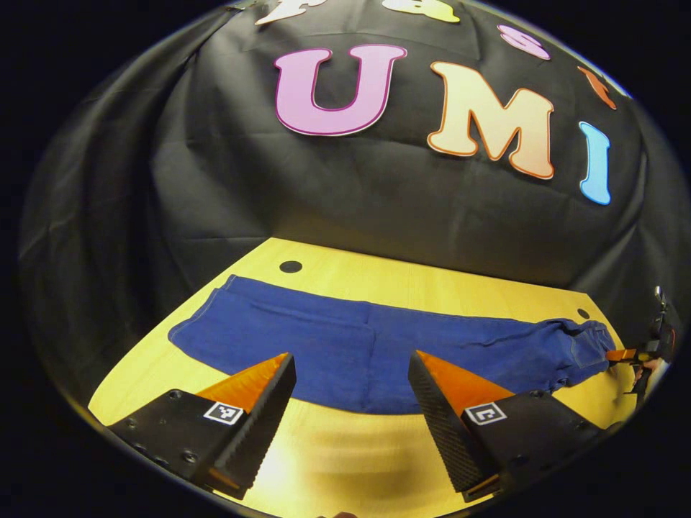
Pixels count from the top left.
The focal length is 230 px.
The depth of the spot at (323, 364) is 29.9 centimeters.
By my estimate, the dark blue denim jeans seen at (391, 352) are 32.6 centimeters from the camera.
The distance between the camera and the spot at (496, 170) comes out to 40.4 centimeters.
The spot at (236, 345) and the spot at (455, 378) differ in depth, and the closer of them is the spot at (455, 378).
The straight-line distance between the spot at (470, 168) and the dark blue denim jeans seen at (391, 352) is 45.6 centimeters.
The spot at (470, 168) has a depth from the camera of 42.2 centimeters.
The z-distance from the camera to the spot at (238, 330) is 33.6 centimeters.
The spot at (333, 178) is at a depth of 51.9 centimeters.
